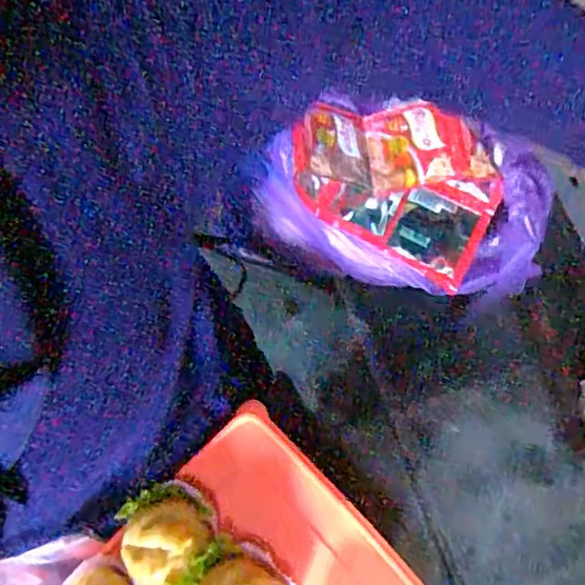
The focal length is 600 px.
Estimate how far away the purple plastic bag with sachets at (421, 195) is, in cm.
57.9
